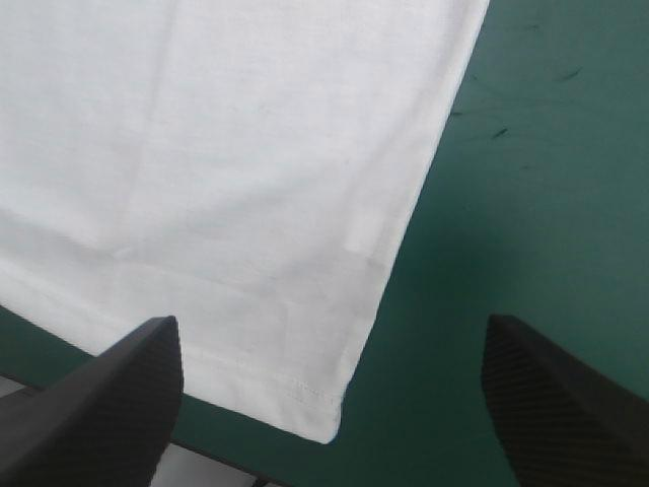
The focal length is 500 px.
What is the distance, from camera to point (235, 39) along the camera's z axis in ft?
0.711

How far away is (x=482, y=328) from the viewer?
212 mm

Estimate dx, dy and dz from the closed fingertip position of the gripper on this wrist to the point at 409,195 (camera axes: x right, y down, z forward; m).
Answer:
(0.033, -0.042, 0.081)

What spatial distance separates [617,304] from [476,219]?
6.3cm

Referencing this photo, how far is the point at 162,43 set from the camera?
0.735ft

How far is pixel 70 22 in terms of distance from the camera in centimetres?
23.2

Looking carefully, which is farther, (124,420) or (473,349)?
(473,349)

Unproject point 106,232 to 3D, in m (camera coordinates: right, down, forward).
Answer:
(-0.104, 0.006, 0.242)

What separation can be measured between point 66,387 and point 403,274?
0.151m

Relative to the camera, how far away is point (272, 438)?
238 mm

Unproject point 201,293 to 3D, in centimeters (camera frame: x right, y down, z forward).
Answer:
(-5.7, 3.5, 23.6)

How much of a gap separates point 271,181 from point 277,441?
0.404ft

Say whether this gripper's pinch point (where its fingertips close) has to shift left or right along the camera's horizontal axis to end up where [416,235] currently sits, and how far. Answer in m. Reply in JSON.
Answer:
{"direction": "right", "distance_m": 0.038}

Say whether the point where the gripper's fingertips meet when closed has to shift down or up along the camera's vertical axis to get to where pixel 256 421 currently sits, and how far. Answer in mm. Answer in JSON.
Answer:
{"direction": "down", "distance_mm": 64}

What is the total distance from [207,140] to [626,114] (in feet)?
0.558

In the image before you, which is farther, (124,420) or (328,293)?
(328,293)

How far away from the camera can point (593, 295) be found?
202 millimetres

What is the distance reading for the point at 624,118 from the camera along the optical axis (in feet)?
0.630

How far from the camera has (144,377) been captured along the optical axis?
100mm

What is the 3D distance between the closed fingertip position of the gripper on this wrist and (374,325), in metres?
0.102

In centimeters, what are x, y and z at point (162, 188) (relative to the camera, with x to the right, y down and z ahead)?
(-7.4, -1.5, 23.3)

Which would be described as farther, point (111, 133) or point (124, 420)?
point (111, 133)

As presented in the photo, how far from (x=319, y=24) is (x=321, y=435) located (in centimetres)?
18.2

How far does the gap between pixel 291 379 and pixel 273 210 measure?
80 mm

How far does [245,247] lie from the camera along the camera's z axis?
22.8 centimetres
